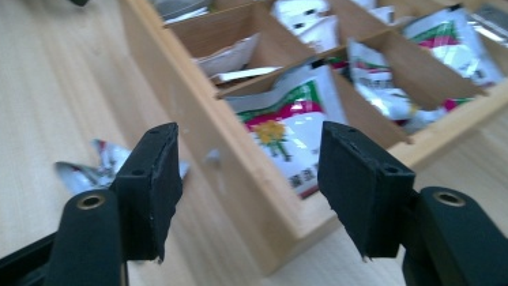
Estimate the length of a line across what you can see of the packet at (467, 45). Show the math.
Actual size ≈ 6.5 cm
Edges: (425, 16), (499, 68)
Apparent size = √((499 − 425)² + (68 − 16)²) = 90 px
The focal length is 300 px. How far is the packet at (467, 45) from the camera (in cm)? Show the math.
Depth = focal length × actual size / apparent size = 300 × 6.5 / 90 = 21.7 cm
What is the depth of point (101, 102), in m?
0.248
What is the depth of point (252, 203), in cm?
14.5
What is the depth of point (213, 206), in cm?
19.9
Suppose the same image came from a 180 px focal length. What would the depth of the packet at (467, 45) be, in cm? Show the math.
Depth = focal length × actual size / apparent size = 180 × 6.5 / 90 = 13.0 cm
